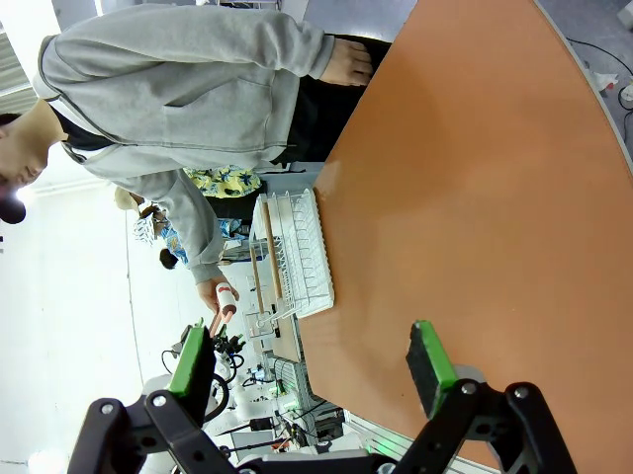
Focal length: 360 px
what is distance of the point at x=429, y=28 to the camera 393 mm.
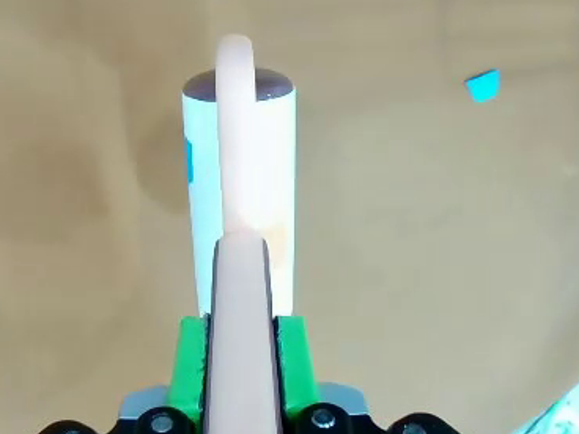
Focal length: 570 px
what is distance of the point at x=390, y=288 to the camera 413 mm.
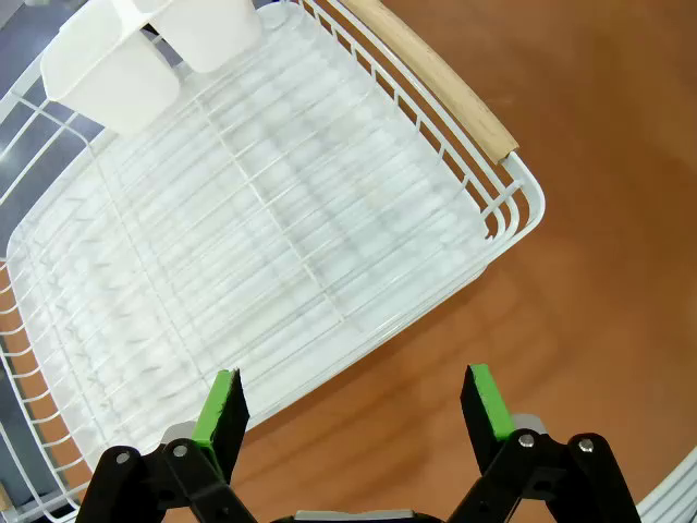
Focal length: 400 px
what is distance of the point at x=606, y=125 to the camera 282 mm.
